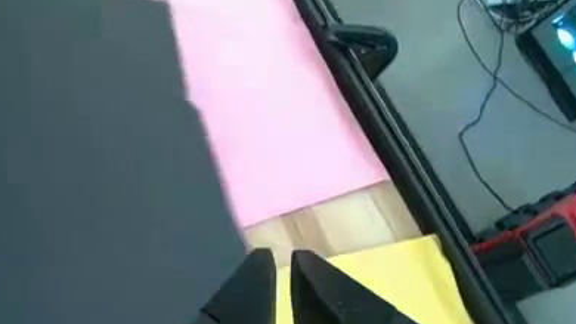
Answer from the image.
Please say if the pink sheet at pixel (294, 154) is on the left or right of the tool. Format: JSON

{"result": "right"}

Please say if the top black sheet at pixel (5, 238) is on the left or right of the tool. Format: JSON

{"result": "left"}

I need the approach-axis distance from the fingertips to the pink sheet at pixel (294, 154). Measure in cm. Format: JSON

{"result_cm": 28.8}

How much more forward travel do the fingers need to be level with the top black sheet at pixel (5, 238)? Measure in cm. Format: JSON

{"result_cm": 15.9}

